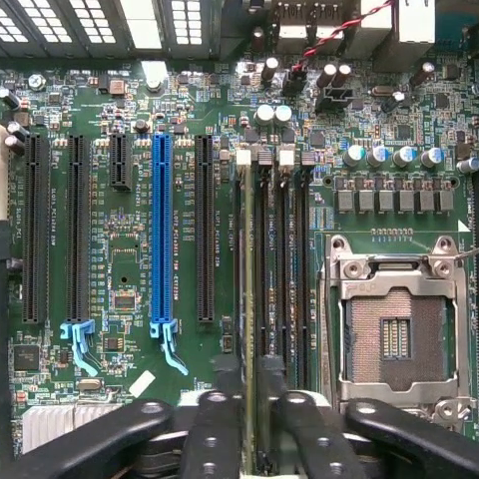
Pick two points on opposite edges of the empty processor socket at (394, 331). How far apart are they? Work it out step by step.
Real size ≈ 6.7 cm
Edges: (340, 335), (467, 327)
Size in pixels = sqrt((467 - 340)^2 + (335 - 327)^2) = 127 px
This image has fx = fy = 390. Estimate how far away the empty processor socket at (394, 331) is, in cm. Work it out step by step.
Distance = focal length * real size / size in pixels = 390 * 6.7 / 127 = 20.6 cm
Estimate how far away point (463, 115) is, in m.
0.208
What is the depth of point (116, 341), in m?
0.193
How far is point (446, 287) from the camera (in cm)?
19.6
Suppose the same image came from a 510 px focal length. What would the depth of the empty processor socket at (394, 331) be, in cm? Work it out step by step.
Distance = focal length * real size / size in pixels = 510 * 6.7 / 127 = 26.9 cm
